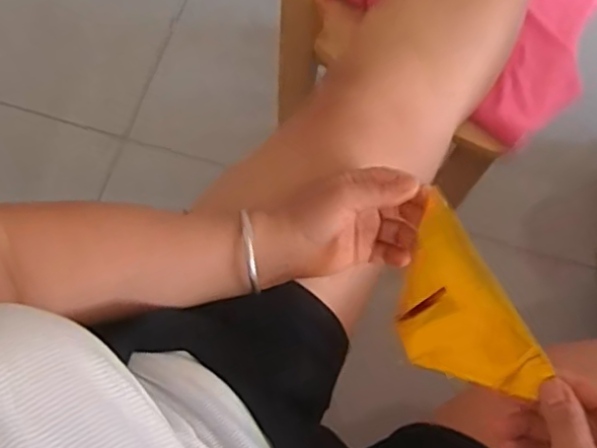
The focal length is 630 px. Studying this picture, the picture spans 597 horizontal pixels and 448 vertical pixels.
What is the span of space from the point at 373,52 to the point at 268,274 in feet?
0.777

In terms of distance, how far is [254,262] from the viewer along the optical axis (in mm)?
475

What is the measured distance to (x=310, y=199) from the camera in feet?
1.581

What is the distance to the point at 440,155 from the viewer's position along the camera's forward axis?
23.14 inches

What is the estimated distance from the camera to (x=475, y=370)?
42.3 centimetres

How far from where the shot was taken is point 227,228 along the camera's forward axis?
1.524ft

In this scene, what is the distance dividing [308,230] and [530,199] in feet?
2.035

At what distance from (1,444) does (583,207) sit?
35.37 inches

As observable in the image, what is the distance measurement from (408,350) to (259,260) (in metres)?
0.126

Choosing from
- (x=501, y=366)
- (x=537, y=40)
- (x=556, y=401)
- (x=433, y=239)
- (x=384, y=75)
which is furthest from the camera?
(x=537, y=40)

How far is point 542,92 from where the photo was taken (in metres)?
0.722

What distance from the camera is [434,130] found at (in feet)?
1.906

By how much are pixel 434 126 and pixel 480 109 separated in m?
0.135

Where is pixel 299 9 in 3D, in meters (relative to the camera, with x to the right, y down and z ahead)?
(0.001, -0.235, 0.691)

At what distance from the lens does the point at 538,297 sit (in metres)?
0.965

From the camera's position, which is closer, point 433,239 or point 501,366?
point 501,366

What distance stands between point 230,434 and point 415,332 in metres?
0.147

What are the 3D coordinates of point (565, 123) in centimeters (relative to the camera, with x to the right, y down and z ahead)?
(41.5, -15.7, 99.2)

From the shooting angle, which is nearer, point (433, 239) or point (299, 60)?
point (433, 239)

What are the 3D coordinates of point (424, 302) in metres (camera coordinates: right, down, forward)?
(0.090, 0.056, 0.454)

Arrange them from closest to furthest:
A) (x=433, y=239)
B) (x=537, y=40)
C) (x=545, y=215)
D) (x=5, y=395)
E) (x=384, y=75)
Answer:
1. (x=5, y=395)
2. (x=433, y=239)
3. (x=384, y=75)
4. (x=537, y=40)
5. (x=545, y=215)

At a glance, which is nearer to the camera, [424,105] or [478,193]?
[424,105]

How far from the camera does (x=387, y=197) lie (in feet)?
1.561
